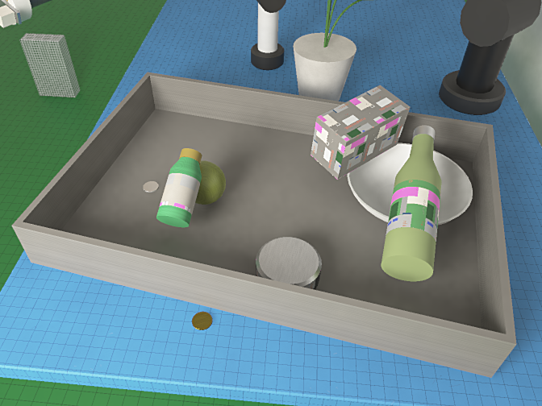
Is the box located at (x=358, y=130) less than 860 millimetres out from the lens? Yes.
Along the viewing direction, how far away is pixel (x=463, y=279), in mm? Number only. 649
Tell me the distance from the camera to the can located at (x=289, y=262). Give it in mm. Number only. 618
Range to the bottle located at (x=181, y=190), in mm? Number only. 641
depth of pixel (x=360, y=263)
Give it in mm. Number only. 663
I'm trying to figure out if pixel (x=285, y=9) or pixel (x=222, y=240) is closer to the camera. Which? pixel (x=222, y=240)
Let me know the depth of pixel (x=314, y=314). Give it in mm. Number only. 561
